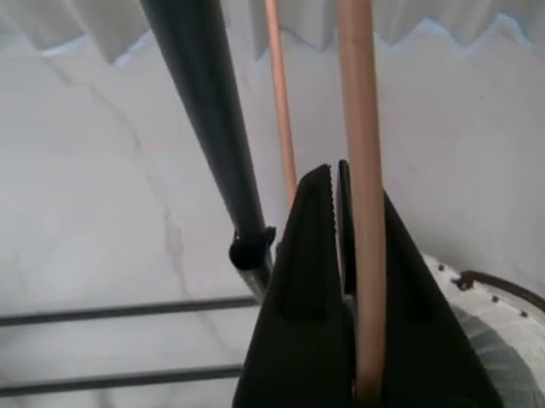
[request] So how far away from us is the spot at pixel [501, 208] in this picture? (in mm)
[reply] Approximately 1084 mm.
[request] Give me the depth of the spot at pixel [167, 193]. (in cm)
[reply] Roughly 113.5 cm from the viewpoint.
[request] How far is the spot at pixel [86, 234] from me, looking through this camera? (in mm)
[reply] The depth is 1111 mm.
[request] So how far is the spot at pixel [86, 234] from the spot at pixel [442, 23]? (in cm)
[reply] Around 105.6 cm.
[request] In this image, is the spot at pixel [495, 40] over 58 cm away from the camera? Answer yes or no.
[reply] Yes.
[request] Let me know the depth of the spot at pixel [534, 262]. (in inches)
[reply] Maybe 41.2 in.
